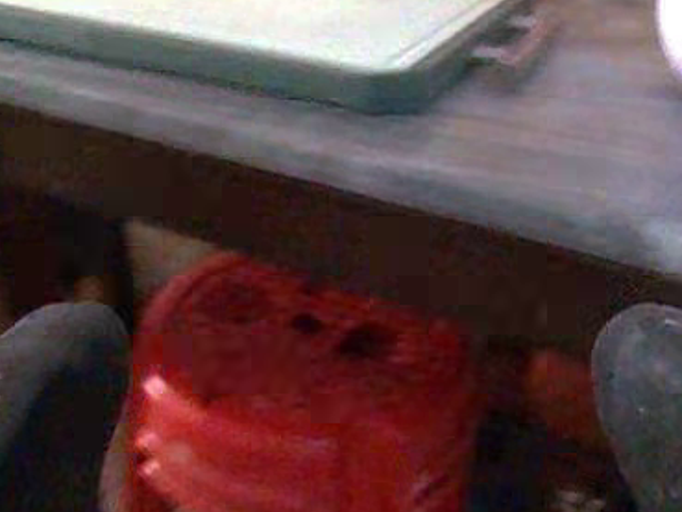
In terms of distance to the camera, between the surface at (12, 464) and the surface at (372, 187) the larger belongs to the surface at (372, 187).
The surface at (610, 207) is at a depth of 30 cm.
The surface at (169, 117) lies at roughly 36 cm from the camera.
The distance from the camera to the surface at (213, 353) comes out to 59 cm.
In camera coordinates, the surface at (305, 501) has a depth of 55 cm.
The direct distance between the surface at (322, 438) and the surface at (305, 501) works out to 5 cm.
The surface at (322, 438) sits 53 cm from the camera.
